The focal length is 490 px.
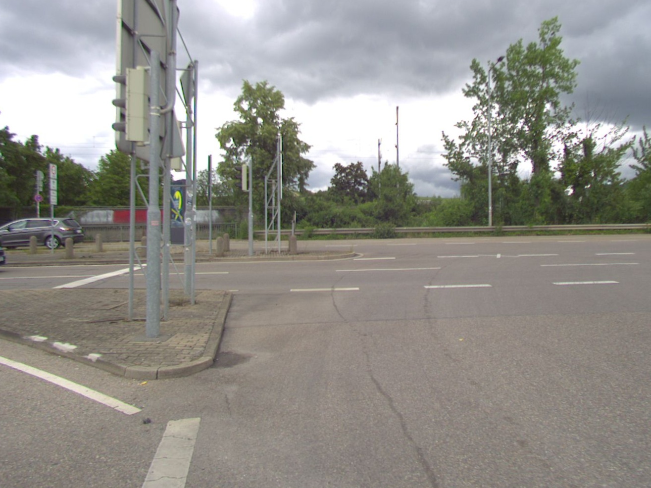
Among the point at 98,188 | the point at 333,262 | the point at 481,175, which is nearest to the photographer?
the point at 333,262

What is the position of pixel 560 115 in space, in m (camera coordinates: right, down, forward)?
(17.21, -9.16, 34.79)

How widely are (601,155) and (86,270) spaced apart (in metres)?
32.9

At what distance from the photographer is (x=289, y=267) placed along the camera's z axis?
14361 mm

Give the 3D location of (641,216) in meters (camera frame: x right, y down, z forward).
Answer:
(22.92, -1.94, 34.31)

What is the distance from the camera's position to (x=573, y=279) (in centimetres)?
1074

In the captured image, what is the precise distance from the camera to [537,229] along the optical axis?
3236 cm

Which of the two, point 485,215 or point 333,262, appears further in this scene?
point 485,215

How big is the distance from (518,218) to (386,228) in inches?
399

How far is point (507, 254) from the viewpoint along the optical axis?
1680cm

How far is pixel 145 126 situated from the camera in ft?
20.2

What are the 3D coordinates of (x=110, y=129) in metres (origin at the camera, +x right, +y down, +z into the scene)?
(-2.85, -1.49, 6.72)

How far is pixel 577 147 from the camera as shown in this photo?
110 feet

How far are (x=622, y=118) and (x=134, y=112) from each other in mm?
39390

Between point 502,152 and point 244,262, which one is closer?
point 244,262

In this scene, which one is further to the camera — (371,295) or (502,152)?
(502,152)

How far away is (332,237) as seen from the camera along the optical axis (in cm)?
3102

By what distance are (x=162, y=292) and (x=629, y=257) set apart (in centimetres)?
1382

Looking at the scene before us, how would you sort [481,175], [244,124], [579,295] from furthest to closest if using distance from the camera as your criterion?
[481,175] > [244,124] > [579,295]

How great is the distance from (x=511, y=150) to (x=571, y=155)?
460 centimetres

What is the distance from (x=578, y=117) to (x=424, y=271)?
28.7 metres

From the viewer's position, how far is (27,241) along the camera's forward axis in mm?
26372

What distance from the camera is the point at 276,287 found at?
10.7 meters
